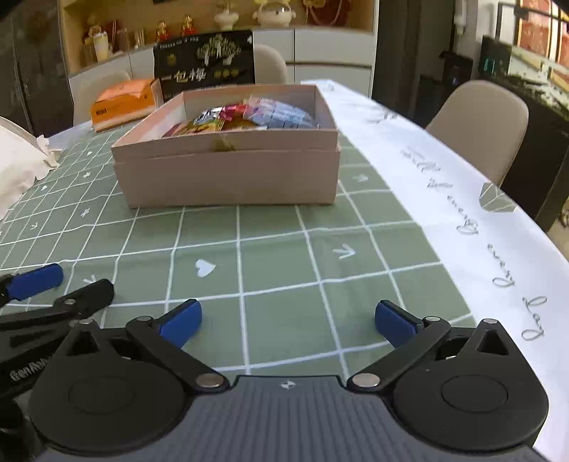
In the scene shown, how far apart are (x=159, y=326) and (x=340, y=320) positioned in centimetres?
9.8

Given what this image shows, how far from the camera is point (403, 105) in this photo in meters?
2.49

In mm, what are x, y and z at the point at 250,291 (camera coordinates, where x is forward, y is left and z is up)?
(160, 23, -32)

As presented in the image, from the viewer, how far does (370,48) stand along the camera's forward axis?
105.9 centimetres

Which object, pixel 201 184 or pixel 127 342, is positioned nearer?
pixel 127 342

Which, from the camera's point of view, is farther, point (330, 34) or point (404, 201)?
point (330, 34)

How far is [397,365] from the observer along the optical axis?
6.0 centimetres

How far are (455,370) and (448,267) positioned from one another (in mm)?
143

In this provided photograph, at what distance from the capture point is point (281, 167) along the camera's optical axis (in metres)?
0.20

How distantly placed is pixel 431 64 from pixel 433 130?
225.3cm

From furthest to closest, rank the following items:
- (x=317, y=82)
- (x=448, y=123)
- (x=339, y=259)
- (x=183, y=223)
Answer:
(x=448, y=123) → (x=317, y=82) → (x=183, y=223) → (x=339, y=259)

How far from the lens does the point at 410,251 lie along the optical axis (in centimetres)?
18.4

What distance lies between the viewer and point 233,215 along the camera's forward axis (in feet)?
0.70

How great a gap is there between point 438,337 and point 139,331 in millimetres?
98

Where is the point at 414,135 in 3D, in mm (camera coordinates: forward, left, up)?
(338, -186, 152)

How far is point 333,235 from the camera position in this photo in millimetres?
196

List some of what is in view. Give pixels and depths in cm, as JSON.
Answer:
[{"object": "white runner", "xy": [444, 185], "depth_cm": 24.9}]

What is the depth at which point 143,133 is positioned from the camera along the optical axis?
232mm
